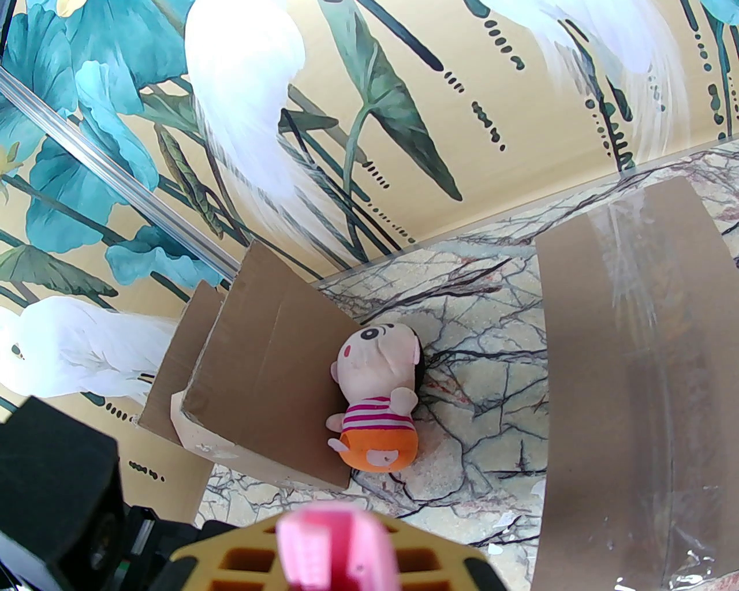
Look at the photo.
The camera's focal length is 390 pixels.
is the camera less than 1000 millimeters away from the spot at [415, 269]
yes
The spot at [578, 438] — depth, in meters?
0.145
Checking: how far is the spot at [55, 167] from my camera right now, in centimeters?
61.0
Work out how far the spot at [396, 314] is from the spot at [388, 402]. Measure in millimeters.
194
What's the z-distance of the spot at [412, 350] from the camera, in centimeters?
40.5
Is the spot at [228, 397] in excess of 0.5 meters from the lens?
no
